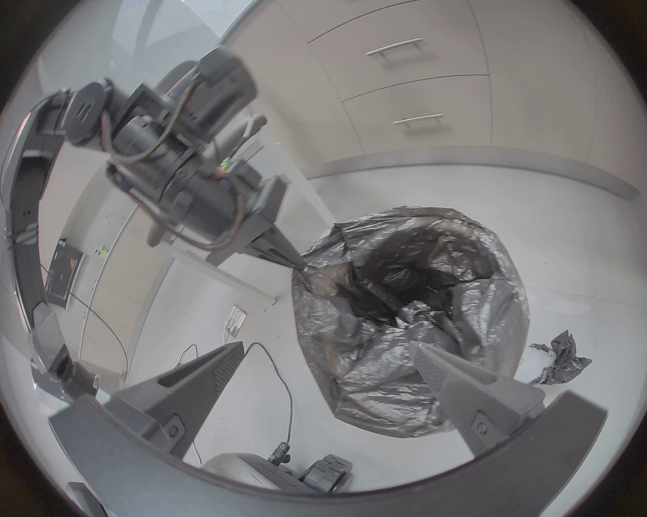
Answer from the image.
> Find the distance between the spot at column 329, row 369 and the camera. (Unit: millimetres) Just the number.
165
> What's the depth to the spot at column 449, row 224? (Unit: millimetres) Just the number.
184
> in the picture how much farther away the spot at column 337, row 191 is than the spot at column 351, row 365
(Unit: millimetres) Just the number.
609
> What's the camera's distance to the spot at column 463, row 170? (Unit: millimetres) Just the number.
486
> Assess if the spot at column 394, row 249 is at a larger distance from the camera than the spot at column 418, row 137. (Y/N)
N
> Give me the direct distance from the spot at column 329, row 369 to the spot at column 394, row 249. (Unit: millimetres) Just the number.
176
